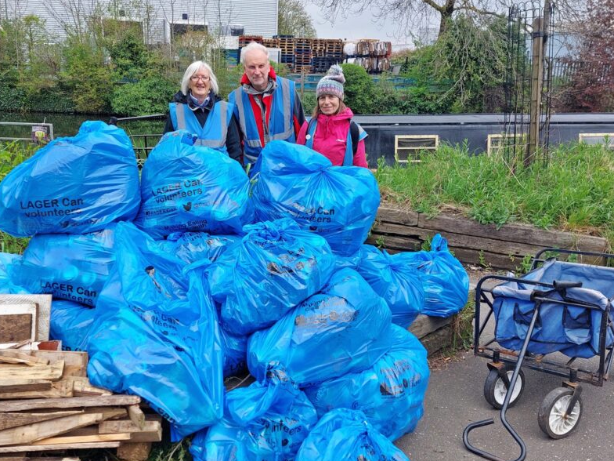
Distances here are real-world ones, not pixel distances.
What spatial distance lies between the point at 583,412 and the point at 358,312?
5.65 feet

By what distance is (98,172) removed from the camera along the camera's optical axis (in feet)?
11.2

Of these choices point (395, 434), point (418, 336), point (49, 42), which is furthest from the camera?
point (49, 42)

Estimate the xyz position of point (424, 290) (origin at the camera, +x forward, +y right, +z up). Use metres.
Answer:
(4.34, 0.77, -0.40)

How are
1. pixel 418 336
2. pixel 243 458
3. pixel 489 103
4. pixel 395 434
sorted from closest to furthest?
1. pixel 243 458
2. pixel 395 434
3. pixel 418 336
4. pixel 489 103

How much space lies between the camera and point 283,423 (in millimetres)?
2982

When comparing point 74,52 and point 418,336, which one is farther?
point 74,52

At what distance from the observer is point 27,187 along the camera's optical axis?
10.7 ft

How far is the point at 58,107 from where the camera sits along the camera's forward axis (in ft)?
84.7

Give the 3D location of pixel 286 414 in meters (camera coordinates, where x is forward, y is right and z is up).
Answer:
(3.03, -0.10, -0.86)

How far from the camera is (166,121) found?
4484mm

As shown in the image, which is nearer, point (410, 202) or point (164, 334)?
point (164, 334)

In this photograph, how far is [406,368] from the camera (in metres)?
3.43

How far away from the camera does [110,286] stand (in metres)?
3.15

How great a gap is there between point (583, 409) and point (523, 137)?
4.84 m

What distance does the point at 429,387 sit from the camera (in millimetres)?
4254

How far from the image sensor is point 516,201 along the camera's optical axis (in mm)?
6850

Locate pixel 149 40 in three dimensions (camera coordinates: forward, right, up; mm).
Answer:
(25424, -6221, 7526)

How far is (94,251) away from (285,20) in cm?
3895

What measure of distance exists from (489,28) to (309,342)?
19838 millimetres

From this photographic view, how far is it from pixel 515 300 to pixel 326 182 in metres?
1.30

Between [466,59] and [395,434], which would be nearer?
[395,434]

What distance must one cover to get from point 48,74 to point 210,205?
24.8 m
